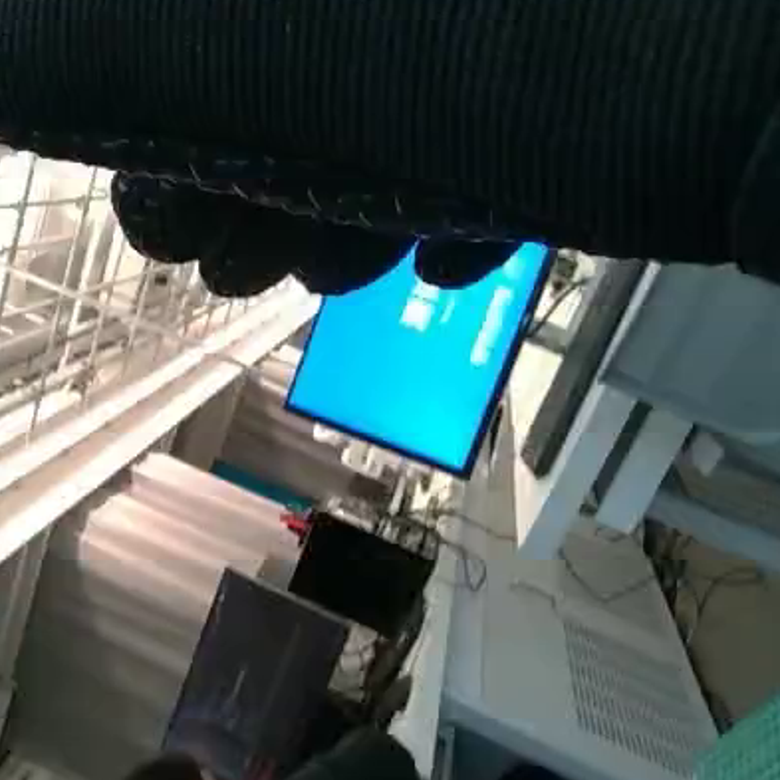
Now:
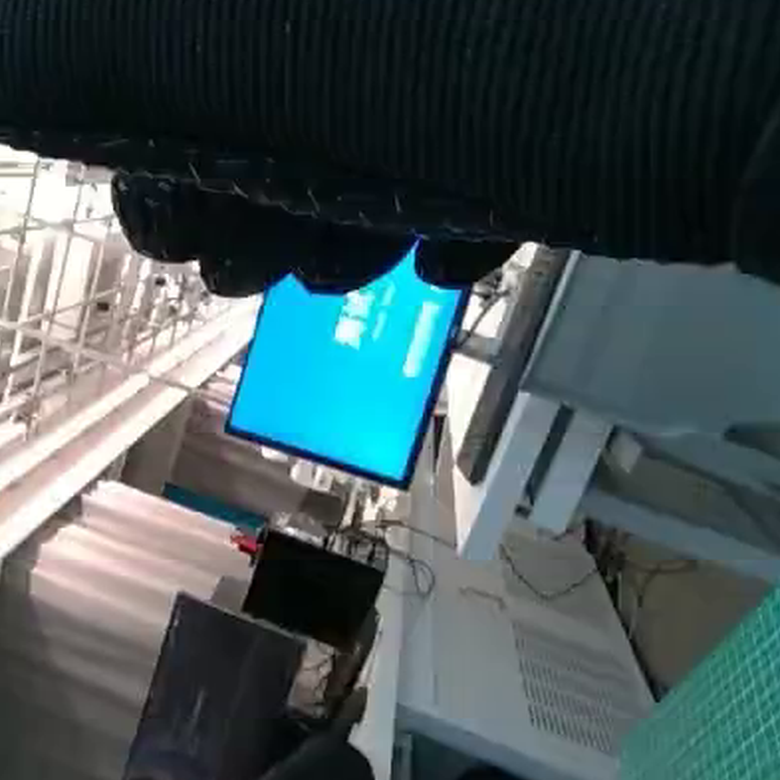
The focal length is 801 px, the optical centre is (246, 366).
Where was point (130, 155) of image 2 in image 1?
on the gripper
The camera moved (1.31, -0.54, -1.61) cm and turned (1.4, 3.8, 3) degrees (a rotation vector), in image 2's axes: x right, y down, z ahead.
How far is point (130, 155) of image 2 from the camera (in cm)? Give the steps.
Same point in image 1: it moves with the camera, so can't triangulate
Depth by eye ≈ 7.6 cm
